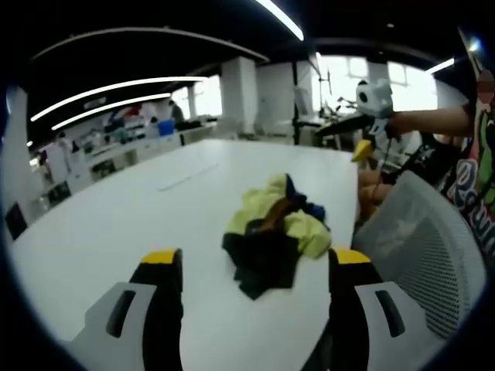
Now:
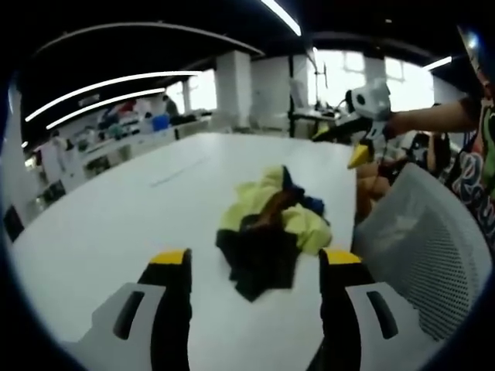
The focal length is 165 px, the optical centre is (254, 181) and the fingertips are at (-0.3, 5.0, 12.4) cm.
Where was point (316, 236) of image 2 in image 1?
[317, 241]
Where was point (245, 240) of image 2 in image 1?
[250, 243]
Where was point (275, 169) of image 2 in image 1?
[279, 178]
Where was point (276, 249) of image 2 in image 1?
[279, 251]
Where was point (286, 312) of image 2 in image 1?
[286, 311]
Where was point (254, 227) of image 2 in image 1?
[259, 231]
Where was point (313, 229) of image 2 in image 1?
[314, 233]
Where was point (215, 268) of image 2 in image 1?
[221, 269]
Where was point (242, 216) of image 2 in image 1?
[247, 221]
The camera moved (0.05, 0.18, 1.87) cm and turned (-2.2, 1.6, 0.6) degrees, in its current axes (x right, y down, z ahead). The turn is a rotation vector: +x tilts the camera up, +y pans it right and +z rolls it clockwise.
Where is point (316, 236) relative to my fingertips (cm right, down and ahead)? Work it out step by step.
Same point in image 1: (317, 241)
Lens distortion: small
With the camera's turn undone = (317, 241) rotated by (2.2, -1.6, -0.6) degrees = (312, 233)
Disparity in x = 312 − 316 = -4 px, too small to triangulate
Estimated depth ≈ 24.1 cm
Right of the camera ≈ 10.1 cm
Down from the camera ≈ 8.8 cm
Offset = (right, down, depth) − fingertips = (10.1, 8.8, 24.1) − (-0.3, 5.0, 12.4) = (10.4, 3.8, 11.7) cm
Is that point where the fingertips would close? no
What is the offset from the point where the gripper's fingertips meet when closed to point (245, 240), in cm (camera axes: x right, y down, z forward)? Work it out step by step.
Same point in image 1: (250, 243)
Lens distortion: small
With the camera's turn undone = (250, 243) rotated by (2.2, -1.6, -0.6) degrees = (246, 236)
Disparity in y = 236 − 240 = -4 px, too small to triangulate
Estimated depth ≈ 21.5 cm
Right of the camera ≈ -1.2 cm
Down from the camera ≈ 7.9 cm
Offset = (right, down, depth) − fingertips = (-1.2, 7.9, 21.5) − (-0.3, 5.0, 12.4) = (-0.9, 2.9, 9.1) cm
Is that point where the fingertips would close? no
